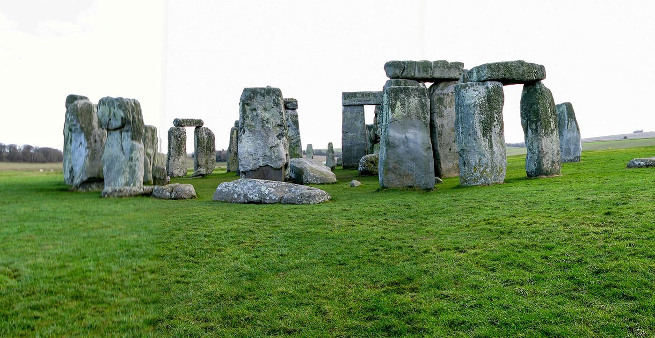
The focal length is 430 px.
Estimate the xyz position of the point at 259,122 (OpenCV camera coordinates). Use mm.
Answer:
(-1771, -1220, 11359)

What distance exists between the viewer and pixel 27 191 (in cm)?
794

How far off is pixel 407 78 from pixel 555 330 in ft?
32.1

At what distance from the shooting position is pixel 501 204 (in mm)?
6105

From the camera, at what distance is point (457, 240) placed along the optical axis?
172 inches

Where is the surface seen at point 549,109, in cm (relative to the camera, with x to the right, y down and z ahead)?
(478, -129, 936)

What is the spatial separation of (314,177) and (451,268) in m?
7.96

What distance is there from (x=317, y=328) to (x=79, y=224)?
3608mm

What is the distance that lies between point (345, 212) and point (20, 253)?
3865 millimetres

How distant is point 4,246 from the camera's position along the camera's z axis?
3.85 metres

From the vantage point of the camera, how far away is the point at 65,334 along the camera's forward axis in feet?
7.75

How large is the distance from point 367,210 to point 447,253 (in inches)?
98.8

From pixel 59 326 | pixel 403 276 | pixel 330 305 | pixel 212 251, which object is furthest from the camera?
pixel 212 251

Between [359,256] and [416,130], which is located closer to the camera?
[359,256]

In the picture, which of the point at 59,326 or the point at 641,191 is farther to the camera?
the point at 641,191

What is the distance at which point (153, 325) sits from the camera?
2535mm

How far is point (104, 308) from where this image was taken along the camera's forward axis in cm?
261

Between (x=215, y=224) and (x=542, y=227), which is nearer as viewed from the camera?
(x=542, y=227)

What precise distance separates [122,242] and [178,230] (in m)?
1.26

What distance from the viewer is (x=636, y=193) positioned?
571cm

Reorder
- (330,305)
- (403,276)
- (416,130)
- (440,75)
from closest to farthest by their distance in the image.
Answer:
(330,305) → (403,276) → (416,130) → (440,75)

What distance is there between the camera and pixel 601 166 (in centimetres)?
1058

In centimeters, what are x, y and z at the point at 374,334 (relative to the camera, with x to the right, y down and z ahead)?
(27, 96, 250)
